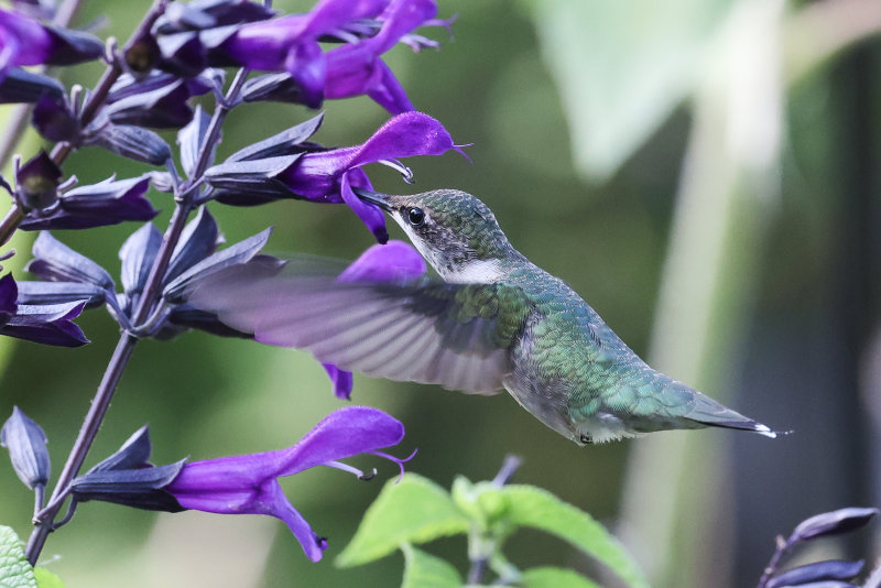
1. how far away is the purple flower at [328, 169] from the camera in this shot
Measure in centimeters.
~25.4 centimeters
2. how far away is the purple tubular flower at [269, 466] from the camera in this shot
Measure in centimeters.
~26.3 centimeters
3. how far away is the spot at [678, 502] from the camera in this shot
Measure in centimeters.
~38.0 centimeters
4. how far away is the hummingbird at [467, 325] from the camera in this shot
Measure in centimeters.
~29.6 centimeters
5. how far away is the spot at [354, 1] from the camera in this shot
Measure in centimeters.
~23.9 centimeters
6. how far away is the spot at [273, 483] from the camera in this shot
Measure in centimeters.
~26.3 centimeters
